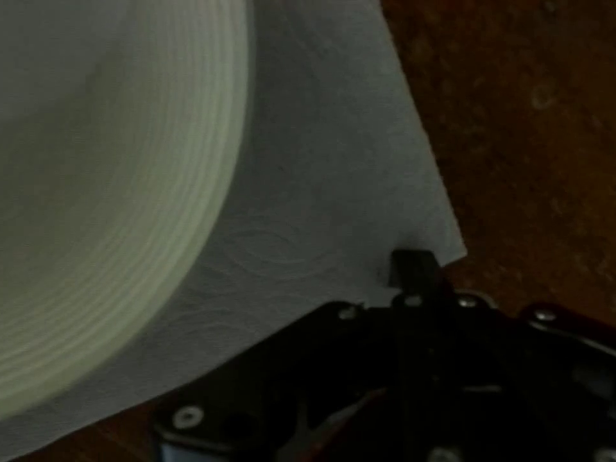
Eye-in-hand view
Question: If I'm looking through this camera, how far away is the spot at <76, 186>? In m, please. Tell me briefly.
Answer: I'd estimate 0.144 m.

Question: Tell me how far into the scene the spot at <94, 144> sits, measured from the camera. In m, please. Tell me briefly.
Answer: It's roughly 0.143 m from the lens.

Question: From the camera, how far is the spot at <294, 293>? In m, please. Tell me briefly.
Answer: Around 0.169 m.

